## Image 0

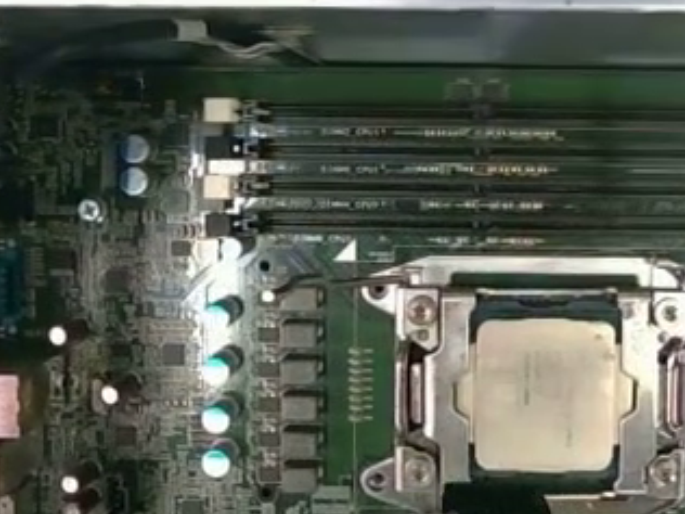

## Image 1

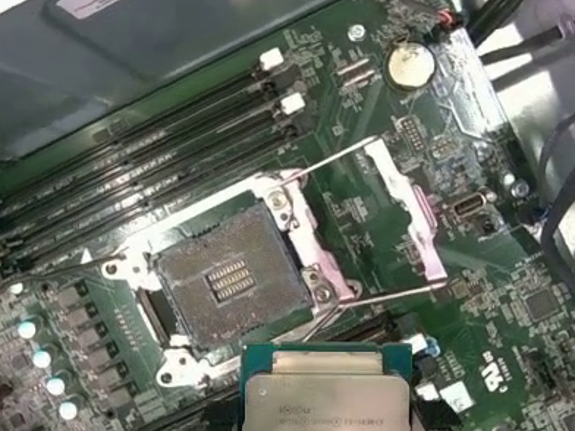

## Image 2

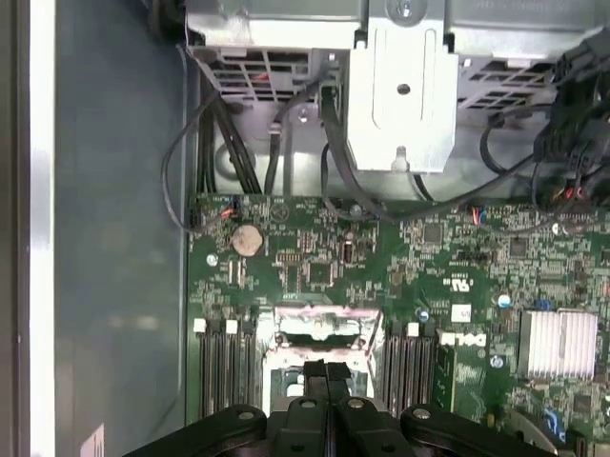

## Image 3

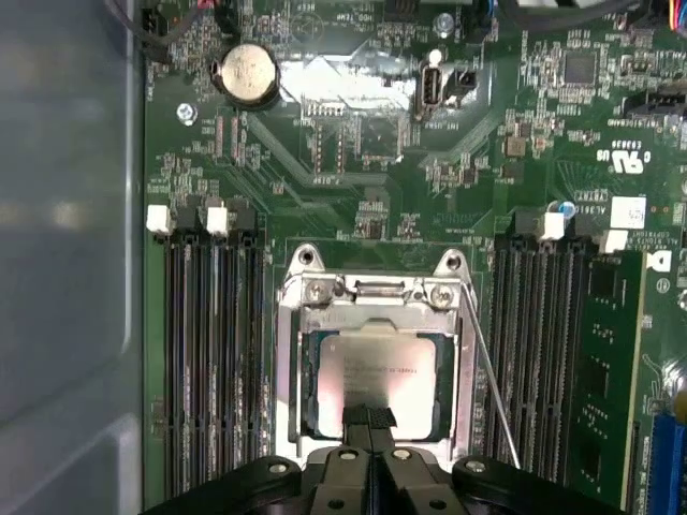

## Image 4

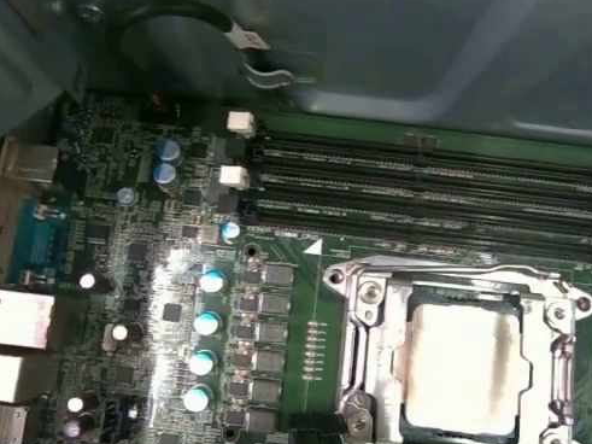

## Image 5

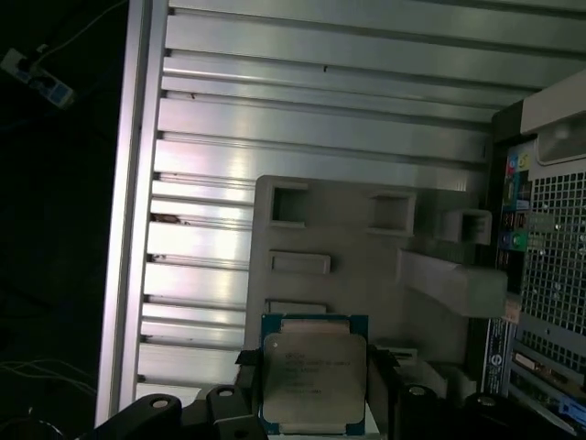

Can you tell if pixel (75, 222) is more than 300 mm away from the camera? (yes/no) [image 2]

No

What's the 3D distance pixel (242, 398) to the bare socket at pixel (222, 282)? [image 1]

121 mm

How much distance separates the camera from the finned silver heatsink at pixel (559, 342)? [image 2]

246 mm

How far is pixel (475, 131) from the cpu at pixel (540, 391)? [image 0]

76 mm

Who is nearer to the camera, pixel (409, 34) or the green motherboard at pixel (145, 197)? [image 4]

Pixel (409, 34)

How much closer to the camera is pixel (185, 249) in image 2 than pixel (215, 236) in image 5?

99 mm

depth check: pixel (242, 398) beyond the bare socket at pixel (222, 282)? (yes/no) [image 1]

No

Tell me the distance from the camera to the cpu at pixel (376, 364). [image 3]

159 mm

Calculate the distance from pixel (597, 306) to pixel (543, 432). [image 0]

39 mm

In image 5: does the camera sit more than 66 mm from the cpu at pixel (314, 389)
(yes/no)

Yes

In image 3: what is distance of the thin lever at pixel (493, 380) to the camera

165 mm

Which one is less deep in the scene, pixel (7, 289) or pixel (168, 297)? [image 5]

Pixel (168, 297)

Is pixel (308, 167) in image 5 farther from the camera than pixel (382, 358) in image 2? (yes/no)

Yes

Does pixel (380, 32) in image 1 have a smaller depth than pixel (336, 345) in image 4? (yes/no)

No

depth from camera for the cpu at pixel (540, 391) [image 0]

240 mm

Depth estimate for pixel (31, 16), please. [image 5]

1139 mm

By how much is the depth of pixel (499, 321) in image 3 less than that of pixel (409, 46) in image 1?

88 mm

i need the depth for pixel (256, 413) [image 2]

107 mm

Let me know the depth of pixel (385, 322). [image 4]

172 mm

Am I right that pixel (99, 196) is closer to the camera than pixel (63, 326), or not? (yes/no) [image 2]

No

